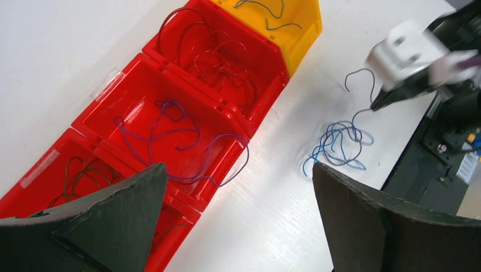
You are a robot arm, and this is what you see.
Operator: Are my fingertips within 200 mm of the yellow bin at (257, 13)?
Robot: No
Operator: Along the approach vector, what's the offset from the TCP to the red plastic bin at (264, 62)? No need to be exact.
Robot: 249 mm
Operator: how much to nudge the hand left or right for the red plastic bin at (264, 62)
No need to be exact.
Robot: 31 mm right
